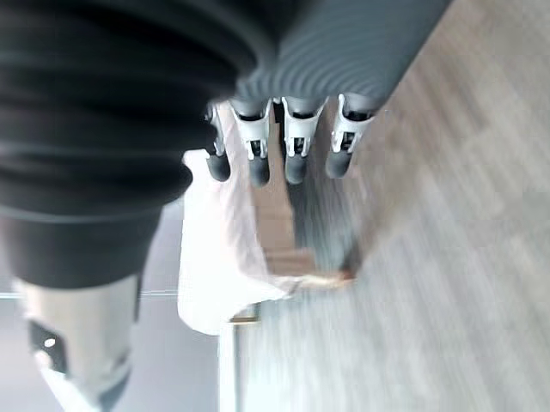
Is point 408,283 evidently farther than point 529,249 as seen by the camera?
Yes

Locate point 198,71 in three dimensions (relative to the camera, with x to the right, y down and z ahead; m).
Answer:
(-0.014, -0.034, 0.062)

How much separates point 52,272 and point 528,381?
71.7 cm

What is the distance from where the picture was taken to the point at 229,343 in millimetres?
1582

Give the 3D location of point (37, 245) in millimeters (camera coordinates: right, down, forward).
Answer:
(-65, 8, 79)

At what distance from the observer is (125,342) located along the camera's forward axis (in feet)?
0.426

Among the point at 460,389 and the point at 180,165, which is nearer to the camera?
the point at 180,165

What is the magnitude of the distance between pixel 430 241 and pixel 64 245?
0.726m

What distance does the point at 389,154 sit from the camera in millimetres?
762

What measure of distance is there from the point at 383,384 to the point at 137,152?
86.8cm

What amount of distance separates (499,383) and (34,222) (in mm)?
741

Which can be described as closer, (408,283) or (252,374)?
(408,283)

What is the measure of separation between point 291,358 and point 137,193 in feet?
3.823

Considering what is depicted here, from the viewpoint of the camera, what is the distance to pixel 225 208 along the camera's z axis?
77.2cm

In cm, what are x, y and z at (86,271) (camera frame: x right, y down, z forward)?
(-6.2, 1.8, 9.5)

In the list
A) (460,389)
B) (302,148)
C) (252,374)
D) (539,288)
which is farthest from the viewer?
(252,374)

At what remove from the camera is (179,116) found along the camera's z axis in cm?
6.7

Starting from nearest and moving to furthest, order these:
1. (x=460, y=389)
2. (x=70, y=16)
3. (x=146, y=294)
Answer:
1. (x=70, y=16)
2. (x=460, y=389)
3. (x=146, y=294)

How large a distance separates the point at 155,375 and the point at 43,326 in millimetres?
1699

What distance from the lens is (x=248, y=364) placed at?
1.400m

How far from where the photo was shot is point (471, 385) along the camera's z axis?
0.549 m

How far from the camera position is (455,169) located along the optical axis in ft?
2.002

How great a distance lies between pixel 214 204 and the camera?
30.77 inches
